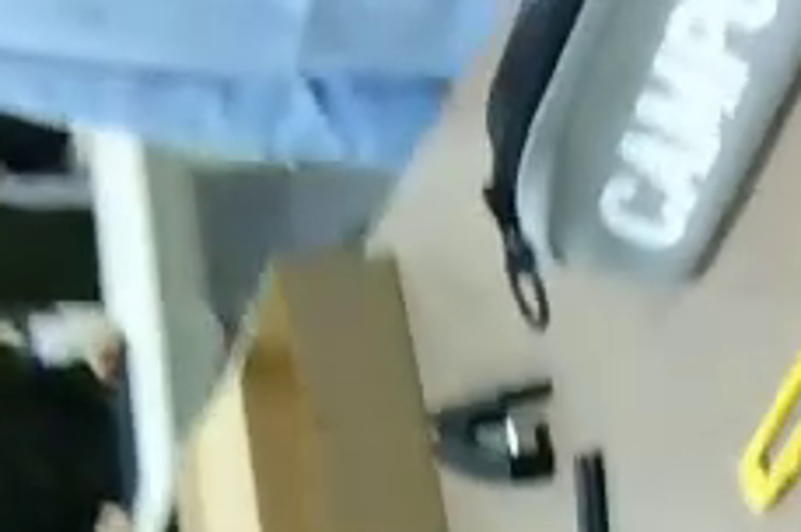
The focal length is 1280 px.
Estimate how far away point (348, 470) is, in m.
0.833
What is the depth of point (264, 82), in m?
0.806
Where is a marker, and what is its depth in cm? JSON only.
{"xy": [589, 463], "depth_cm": 62.0}
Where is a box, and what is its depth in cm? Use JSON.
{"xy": [355, 512], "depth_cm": 82.5}
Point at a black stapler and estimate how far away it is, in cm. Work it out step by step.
Location: (494, 435)
Edge pixels: (490, 392), (495, 479)
Apparent size = sqrt((495 - 490)**2 + (479 - 392)**2) = 87 px
True size ~ 4.9 cm
Distance from the camera = focal length * true size / apparent size = 1280 * 4.9 / 87 = 72.1 cm
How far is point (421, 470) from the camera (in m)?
0.842
